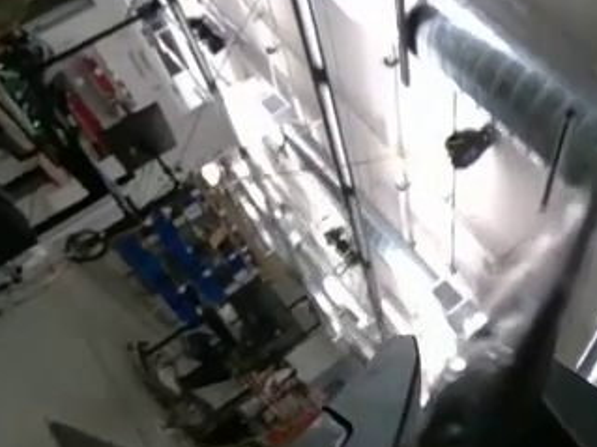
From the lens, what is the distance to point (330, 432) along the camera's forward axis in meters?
0.07

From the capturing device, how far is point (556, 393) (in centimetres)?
7.5

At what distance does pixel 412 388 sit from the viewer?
0.08m

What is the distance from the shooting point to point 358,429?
0.227ft

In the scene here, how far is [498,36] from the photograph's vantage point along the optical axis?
1694mm
